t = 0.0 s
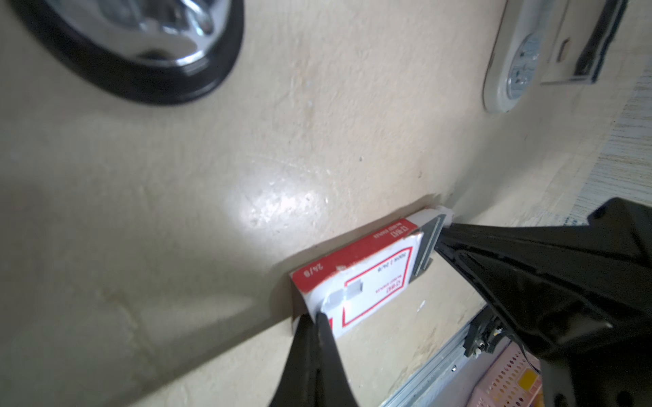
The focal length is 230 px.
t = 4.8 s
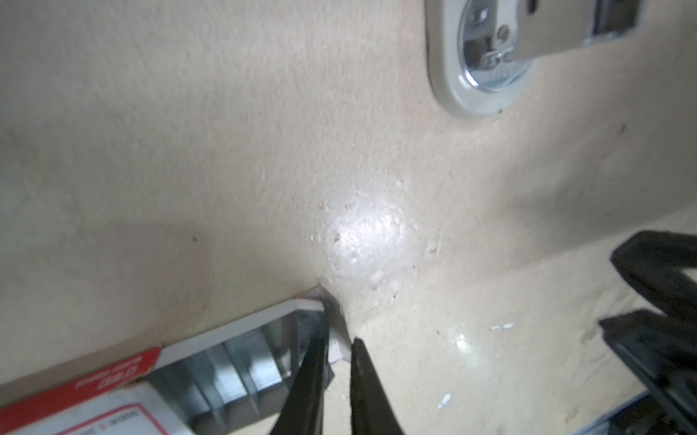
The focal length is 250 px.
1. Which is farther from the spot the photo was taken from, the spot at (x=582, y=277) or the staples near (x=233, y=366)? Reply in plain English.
Out of the spot at (x=582, y=277) and the staples near (x=233, y=366), the one further from the camera is the spot at (x=582, y=277).
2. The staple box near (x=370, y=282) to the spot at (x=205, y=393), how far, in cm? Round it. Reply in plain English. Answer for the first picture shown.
A straight line from the staple box near (x=370, y=282) to the spot at (x=205, y=393) would be 8cm long.
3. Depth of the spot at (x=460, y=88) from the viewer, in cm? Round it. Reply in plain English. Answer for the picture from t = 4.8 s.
The z-distance from the camera to the spot at (x=460, y=88) is 8cm.
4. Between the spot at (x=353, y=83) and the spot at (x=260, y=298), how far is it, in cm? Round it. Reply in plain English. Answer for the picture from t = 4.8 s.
Taking depth into account, the spot at (x=260, y=298) and the spot at (x=353, y=83) are 7cm apart.
